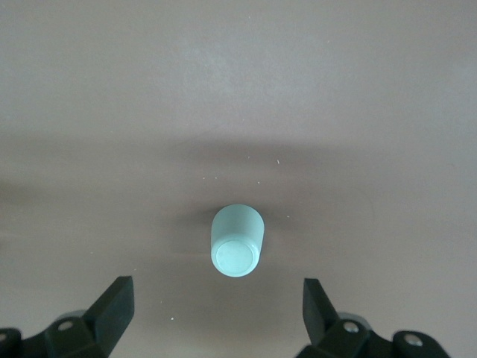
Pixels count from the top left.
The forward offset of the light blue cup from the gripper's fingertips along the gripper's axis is 191 millimeters.
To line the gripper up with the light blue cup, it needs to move 9 millimeters right.
